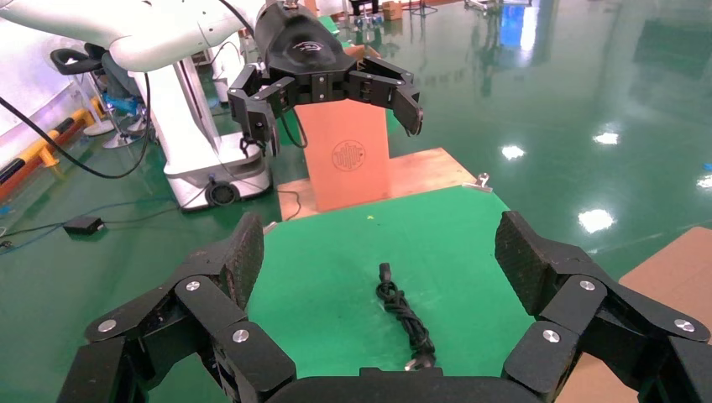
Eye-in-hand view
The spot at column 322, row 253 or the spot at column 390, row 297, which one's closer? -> The spot at column 390, row 297
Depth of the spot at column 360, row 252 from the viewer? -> 729 millimeters
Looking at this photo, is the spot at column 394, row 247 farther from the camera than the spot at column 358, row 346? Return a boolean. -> True
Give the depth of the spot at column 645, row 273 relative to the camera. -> 484 millimeters
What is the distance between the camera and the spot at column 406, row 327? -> 558 millimeters
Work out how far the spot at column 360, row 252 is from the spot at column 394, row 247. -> 68 millimeters
